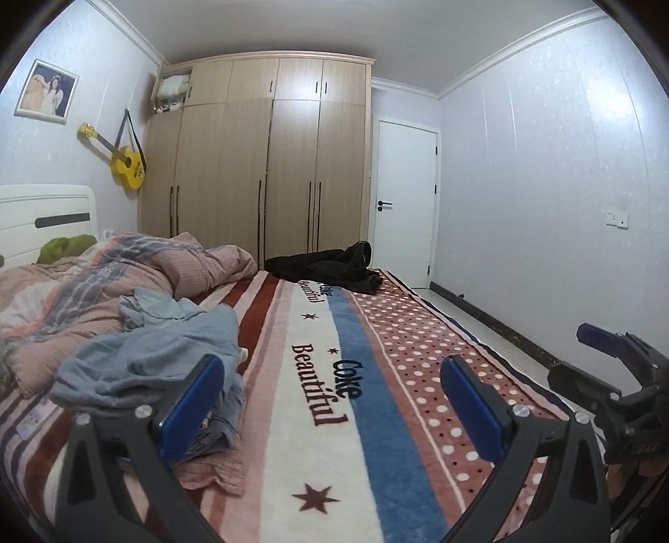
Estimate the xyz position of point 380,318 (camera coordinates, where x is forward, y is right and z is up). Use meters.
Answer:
(0.820, 0.158, -0.119)

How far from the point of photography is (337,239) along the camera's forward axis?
2.203 metres

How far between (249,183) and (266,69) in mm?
1146

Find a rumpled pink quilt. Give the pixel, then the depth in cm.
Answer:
(125, 275), 66.9 cm

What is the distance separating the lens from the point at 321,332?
71.5 centimetres

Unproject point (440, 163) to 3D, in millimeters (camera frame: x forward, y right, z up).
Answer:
(2657, 1296, 1428)

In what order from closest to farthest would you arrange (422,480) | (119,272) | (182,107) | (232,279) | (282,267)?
(422,480) → (119,272) → (232,279) → (282,267) → (182,107)

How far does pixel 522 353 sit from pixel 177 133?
3.391 meters

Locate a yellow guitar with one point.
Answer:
(121,161)

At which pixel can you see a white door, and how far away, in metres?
[404, 201], 2.755 metres

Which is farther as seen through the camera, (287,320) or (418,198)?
(418,198)

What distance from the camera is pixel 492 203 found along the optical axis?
1.877 m

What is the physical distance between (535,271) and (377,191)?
72.30 inches

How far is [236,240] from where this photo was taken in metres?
2.072

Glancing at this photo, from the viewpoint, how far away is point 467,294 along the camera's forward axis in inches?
91.83

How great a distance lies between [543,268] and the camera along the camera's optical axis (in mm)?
1370

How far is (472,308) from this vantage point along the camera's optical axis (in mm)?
2209

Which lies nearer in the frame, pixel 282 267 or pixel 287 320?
pixel 287 320

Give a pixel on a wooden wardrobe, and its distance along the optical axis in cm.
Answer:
(267,158), 192.7 cm

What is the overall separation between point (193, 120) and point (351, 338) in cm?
229.8

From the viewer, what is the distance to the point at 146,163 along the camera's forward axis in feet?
5.725
